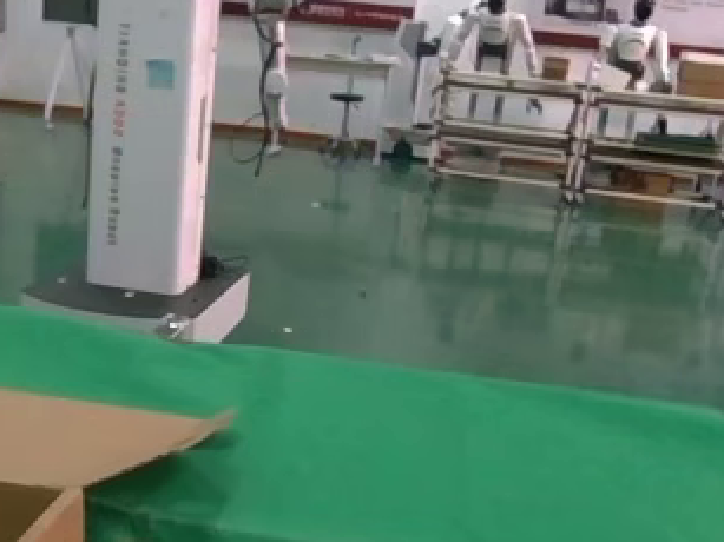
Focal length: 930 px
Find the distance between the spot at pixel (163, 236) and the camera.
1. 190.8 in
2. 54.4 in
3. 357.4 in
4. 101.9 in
4.
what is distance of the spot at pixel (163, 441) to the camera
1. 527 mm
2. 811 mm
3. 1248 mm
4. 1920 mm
1.
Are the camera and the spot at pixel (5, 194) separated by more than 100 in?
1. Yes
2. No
1.
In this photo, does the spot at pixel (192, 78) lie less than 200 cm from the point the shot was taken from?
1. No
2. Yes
1.
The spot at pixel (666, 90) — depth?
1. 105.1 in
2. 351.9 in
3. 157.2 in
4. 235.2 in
4.
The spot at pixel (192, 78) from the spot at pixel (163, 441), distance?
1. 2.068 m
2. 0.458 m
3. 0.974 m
1.
